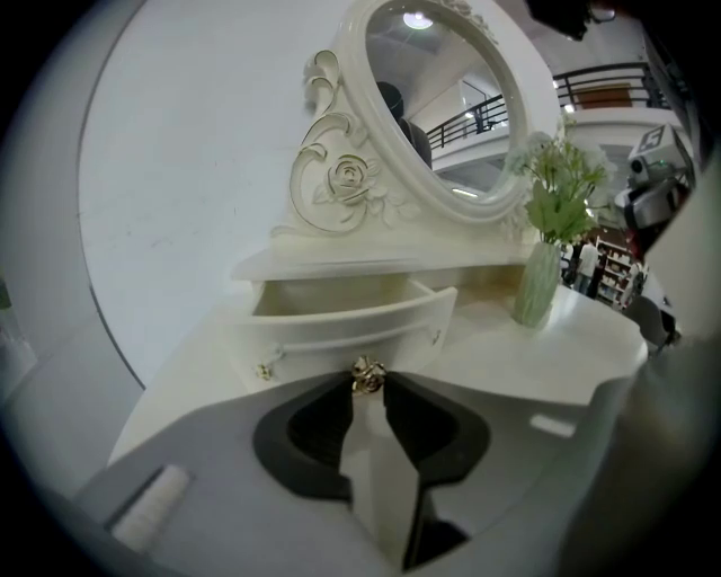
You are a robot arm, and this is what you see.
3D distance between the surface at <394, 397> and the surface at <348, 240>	21.9 cm
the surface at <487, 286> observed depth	33.7 cm
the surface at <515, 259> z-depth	22.3 cm
